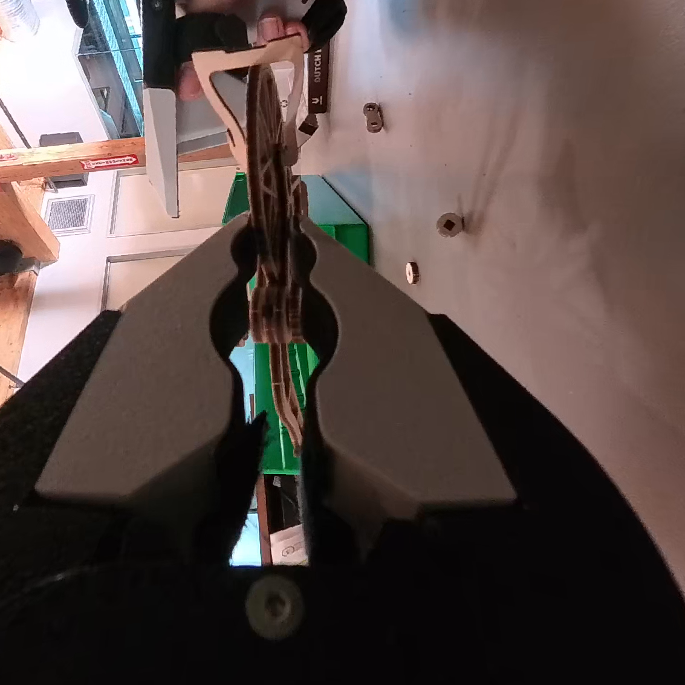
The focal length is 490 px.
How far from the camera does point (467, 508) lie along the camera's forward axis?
0.070 meters

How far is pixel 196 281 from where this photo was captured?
0.326 ft

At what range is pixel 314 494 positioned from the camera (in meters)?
0.083

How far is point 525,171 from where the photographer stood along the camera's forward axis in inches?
5.43

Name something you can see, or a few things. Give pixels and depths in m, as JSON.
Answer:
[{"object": "wooden bicycle model", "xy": [265, 141], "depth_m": 0.118}]

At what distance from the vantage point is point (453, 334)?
9.6 cm

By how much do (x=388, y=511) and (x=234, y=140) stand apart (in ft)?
0.740

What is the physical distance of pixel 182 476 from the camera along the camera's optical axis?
68mm

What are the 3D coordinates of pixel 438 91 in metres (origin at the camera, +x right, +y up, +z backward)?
(0.037, 0.102, -0.188)

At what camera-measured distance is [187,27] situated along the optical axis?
20.3 cm

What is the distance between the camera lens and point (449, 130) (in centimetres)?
18.3

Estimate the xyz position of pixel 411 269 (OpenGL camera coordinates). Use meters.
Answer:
(0.033, 0.040, -0.249)
